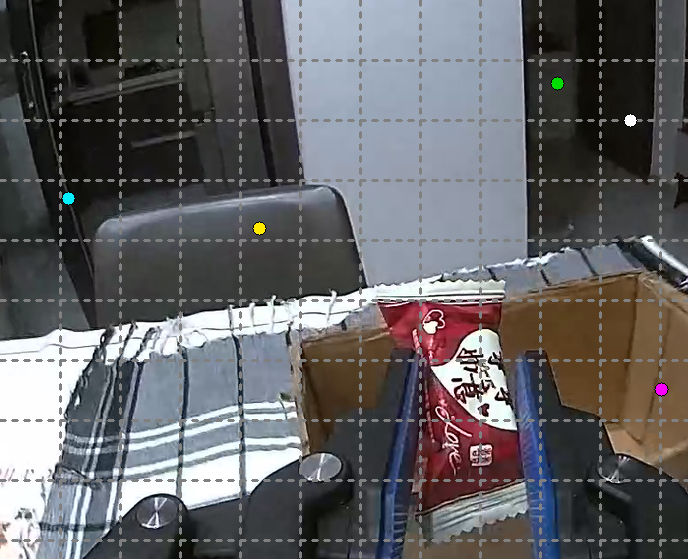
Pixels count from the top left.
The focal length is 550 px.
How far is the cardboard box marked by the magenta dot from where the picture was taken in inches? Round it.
Relative to the camera, the cardboard box marked by the magenta dot sits at a depth of 13 inches.

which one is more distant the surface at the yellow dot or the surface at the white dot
Of the surface at the yellow dot and the surface at the white dot, the camera is farther from the surface at the white dot.

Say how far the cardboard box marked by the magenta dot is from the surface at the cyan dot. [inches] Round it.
Going straight from the cardboard box marked by the magenta dot to the surface at the cyan dot covers 62 inches.

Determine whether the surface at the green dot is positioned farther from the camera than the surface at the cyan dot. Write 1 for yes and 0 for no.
1

